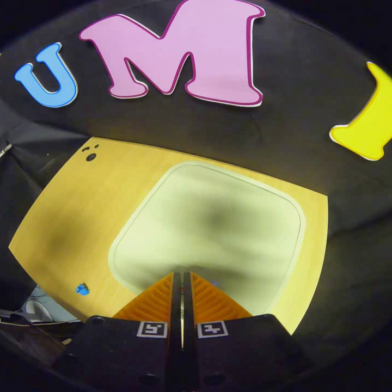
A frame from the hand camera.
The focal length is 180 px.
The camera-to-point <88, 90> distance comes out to 12.8 in.
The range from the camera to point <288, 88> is 8.1 in.
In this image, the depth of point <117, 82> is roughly 11.5 in.
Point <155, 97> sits 13.0 in from the camera.
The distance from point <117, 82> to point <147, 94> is 3.3 in.
